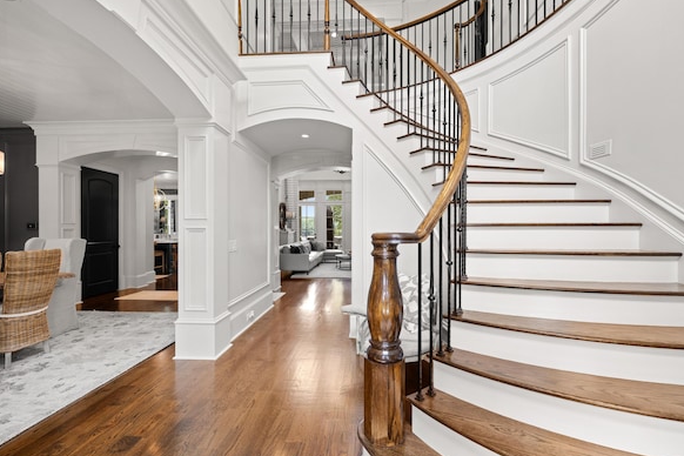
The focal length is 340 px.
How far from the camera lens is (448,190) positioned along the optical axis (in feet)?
5.49

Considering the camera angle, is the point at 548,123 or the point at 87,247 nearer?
the point at 548,123

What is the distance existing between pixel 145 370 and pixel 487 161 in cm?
387

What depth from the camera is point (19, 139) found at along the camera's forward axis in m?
5.79

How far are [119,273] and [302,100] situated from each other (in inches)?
215

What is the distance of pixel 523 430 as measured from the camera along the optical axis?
4.49 ft

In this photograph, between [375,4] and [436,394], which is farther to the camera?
[375,4]

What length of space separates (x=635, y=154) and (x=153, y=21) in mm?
3475

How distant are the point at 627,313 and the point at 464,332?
80 centimetres

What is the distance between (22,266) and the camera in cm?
294

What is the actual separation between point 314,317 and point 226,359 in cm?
158

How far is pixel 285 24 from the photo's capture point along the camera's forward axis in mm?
7200

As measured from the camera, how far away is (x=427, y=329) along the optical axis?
2.83m

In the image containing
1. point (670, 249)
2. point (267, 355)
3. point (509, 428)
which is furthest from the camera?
point (267, 355)

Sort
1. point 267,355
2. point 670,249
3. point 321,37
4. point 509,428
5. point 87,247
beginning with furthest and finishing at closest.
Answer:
point 321,37 > point 87,247 > point 267,355 > point 670,249 > point 509,428

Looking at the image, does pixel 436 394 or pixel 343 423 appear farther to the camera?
pixel 343 423

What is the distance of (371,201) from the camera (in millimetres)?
3781

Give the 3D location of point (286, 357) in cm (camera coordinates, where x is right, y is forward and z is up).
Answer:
(-52, 320, -122)

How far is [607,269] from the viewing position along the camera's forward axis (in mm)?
2034

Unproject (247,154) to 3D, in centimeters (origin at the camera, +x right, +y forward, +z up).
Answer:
(-120, 440, 93)

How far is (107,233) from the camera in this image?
6540 millimetres

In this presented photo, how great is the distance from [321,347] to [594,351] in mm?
2475

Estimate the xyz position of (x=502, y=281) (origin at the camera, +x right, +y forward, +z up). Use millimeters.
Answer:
(969, 2038, -323)
